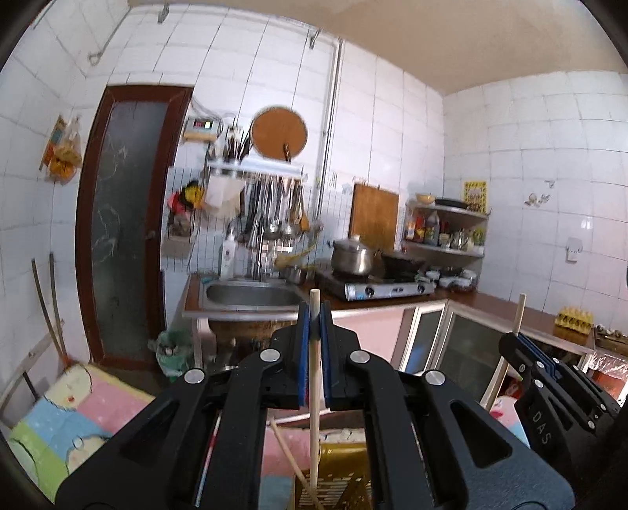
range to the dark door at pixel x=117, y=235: 1089 millimeters
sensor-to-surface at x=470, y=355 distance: 1199 millimeters
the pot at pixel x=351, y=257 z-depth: 1277 millimeters
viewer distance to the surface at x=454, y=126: 1932 millimeters
